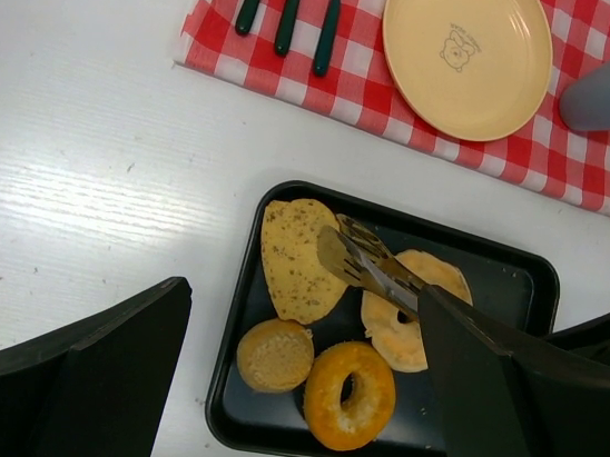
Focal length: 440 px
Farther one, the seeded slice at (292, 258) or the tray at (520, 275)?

The tray.

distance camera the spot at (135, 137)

About 0.377 metres.

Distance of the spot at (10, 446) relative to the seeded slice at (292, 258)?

About 0.322 metres.

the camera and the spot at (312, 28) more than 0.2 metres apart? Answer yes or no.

Yes.

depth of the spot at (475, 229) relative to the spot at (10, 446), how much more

About 0.398 metres.

